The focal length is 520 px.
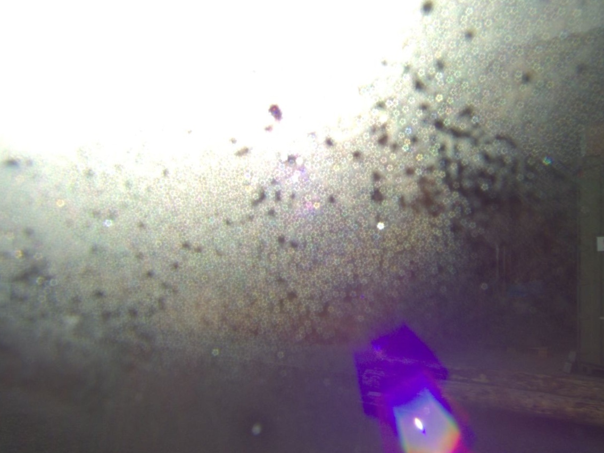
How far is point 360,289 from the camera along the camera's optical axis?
8.83 m

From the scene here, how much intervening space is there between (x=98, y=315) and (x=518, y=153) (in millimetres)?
12670

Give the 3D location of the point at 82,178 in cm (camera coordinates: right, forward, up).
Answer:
(-902, 2230, 190)

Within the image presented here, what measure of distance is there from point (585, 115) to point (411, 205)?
497cm

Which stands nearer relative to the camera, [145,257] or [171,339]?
[171,339]

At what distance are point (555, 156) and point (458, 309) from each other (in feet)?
24.1

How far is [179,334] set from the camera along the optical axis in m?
10.8

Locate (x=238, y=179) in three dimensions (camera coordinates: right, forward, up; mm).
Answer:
(-2449, 20797, 1767)

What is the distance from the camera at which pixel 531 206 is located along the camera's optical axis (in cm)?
1924

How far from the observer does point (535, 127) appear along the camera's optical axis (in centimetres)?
1281

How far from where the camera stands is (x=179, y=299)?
34.3 ft

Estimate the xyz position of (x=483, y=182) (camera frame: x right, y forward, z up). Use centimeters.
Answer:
(603, 1701, 141)

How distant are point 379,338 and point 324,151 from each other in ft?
24.2

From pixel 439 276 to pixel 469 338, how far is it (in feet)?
6.93

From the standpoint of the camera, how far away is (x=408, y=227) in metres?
10.3

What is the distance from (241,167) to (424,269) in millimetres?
10538

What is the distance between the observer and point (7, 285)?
519 inches

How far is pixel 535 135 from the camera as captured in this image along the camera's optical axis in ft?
43.5

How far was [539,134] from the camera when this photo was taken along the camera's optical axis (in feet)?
43.4

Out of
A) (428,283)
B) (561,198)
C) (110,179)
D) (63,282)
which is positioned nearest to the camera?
(428,283)

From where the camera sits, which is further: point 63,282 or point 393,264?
point 63,282

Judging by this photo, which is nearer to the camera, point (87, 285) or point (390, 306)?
point (390, 306)

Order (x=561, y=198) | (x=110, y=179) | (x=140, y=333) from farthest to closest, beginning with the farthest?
(x=110, y=179)
(x=561, y=198)
(x=140, y=333)
